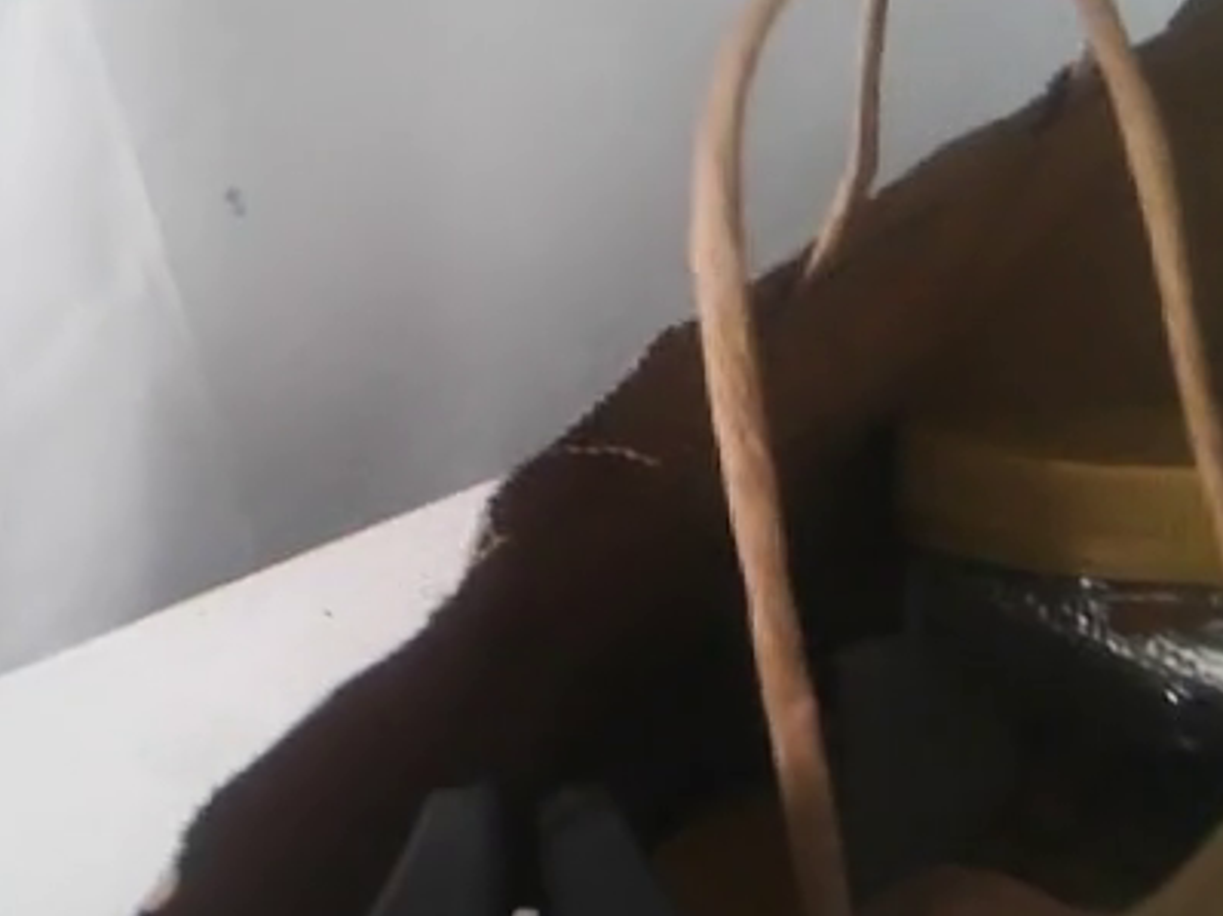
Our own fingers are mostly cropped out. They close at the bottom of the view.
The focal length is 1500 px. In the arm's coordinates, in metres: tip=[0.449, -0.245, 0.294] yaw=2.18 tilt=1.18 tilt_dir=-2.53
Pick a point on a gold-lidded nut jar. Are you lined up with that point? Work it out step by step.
Gold-lidded nut jar: pixel (1163, 491)
Going straight down, the gripper lands: below the picture
Offset right in the picture ~ 0.104 m
Offset up in the picture ~ 0.114 m
Picture right, in the arm's axes = (cos(yaw), sin(yaw)) = (cos(2.18), sin(2.18)) = (-0.572, 0.820)
Picture up, in the arm's axes = (-sin(yaw), cos(yaw)) = (-0.820, -0.572)
Move = offset right * picture right + offset up * picture up = 0.104 * (-0.572, 0.820) + 0.114 * (-0.820, -0.572) = (-0.153, 0.020) m
New position = tip + move = (0.449, -0.245) + (-0.153, 0.020) = (0.296, -0.225) m
Length of the move = sqrt((-0.153)**2 + 0.020**2) = 0.154 m
Lined up (within 0.02 m)? 0.154 >= 0.02, so no
